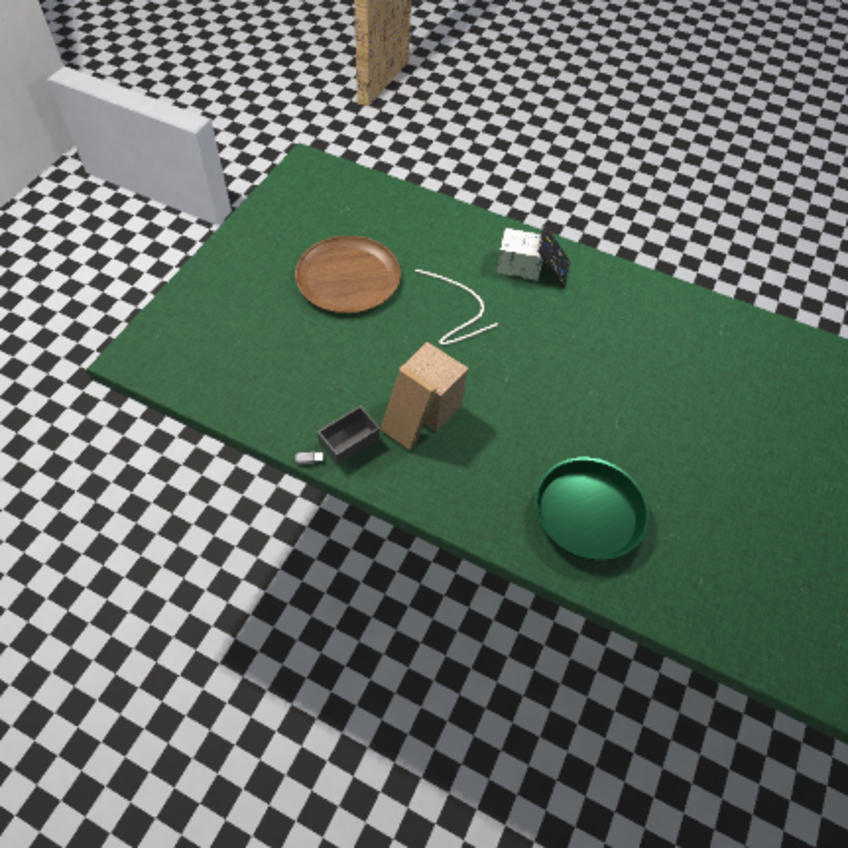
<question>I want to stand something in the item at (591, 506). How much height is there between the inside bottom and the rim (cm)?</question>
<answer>2.1</answer>
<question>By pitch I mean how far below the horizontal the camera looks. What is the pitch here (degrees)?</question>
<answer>57</answer>
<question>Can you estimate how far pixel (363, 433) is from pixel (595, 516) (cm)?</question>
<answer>33.7</answer>
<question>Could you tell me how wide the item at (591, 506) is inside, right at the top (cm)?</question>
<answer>14.2</answer>
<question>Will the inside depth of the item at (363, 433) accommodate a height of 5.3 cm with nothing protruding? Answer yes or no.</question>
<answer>no</answer>
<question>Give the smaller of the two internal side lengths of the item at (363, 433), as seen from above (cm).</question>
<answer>4.2</answer>
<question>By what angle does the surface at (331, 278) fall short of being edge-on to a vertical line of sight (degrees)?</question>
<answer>90</answer>
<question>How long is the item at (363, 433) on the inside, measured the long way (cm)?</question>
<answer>6.9</answer>
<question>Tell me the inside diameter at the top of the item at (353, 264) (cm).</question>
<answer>16.5</answer>
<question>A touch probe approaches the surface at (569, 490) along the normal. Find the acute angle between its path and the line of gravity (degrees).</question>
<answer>0</answer>
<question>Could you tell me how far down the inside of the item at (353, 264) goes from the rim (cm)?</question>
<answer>1.0</answer>
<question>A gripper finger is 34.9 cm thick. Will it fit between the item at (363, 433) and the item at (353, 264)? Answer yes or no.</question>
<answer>no</answer>
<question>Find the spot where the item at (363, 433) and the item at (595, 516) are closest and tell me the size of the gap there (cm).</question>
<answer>22.7</answer>
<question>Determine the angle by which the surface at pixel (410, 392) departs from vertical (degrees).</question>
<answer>24</answer>
